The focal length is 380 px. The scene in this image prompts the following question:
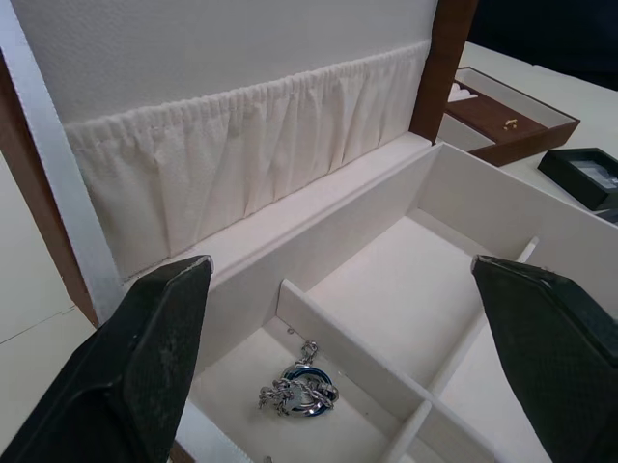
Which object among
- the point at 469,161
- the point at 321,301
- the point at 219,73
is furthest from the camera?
the point at 469,161

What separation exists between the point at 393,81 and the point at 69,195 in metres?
0.196

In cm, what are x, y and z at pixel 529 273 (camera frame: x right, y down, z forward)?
(4.5, 0.9, 7.8)

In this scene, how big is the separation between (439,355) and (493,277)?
0.388 ft

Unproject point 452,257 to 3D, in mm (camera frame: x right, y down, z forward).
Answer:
(94, 16, 251)

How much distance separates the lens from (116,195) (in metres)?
0.122

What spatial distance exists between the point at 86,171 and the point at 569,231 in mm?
246

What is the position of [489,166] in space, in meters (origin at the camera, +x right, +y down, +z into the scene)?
(0.114, -0.042, 0.241)

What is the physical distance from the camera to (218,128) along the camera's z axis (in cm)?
14.5

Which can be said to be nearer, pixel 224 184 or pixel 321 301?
pixel 224 184

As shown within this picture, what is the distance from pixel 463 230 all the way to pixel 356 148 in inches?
3.83

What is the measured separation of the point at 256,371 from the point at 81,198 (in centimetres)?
11.3

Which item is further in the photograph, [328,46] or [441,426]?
[328,46]

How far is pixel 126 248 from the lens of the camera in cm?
13.2

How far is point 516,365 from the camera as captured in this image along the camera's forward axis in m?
0.081

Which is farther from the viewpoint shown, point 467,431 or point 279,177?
point 279,177

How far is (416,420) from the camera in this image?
14.5 centimetres

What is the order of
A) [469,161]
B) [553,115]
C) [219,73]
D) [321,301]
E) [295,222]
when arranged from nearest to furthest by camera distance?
[219,73] → [295,222] → [321,301] → [469,161] → [553,115]

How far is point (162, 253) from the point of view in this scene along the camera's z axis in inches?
5.69

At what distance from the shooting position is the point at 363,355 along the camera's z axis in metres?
0.163

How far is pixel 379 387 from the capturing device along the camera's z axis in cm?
16.4

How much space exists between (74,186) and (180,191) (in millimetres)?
56

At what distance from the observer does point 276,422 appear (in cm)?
15.9
